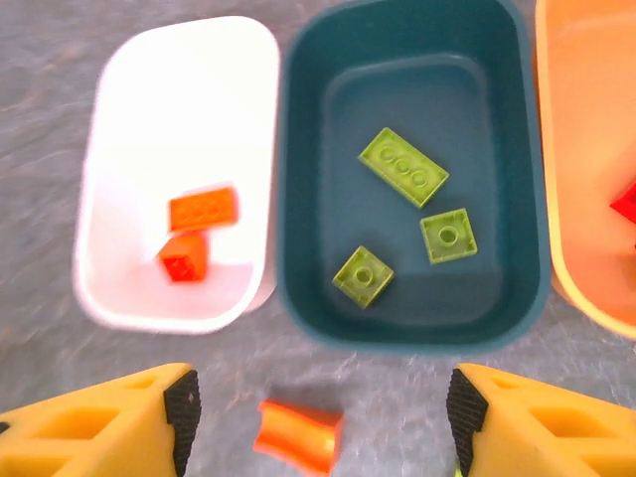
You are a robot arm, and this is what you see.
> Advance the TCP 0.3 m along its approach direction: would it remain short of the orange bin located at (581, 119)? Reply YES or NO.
NO
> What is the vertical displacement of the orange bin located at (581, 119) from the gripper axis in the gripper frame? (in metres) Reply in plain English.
In the wrist camera image, the vertical offset of the orange bin located at (581, 119) from the gripper's pointing line is 0.026 m up.
